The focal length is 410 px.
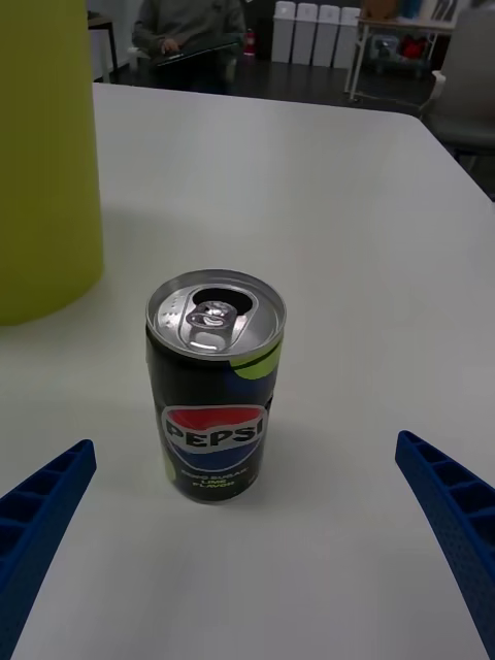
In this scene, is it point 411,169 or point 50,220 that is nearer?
point 50,220

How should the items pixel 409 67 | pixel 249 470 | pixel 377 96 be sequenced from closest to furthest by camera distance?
pixel 249 470 < pixel 377 96 < pixel 409 67

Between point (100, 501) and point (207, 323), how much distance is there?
0.115m

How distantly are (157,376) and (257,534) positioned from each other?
9.4 cm

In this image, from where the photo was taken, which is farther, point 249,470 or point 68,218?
point 68,218

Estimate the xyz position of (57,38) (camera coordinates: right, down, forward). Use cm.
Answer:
(-9.9, -15.7, 21.3)

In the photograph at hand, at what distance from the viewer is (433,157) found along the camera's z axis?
61.6cm

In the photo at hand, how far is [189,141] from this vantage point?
1.966ft

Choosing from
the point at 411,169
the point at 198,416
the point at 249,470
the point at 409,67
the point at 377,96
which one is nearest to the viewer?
the point at 198,416

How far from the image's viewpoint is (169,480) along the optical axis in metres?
0.205

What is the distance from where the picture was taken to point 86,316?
0.301m

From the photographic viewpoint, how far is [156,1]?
2132mm

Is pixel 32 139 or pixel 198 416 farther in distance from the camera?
pixel 32 139

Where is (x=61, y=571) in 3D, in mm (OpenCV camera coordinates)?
(-77, 101, 170)

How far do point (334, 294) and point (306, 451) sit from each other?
0.155m

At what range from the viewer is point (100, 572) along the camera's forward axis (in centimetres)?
17.0

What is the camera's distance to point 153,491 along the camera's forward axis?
20.1cm

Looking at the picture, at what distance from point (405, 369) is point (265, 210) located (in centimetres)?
25.0

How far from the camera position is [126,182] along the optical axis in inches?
19.11

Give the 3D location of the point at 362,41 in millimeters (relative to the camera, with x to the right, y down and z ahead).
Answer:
(1059, -2589, 3552)

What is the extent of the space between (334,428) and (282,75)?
503.9cm

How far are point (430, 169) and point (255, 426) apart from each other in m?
0.560

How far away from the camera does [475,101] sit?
2.074 m
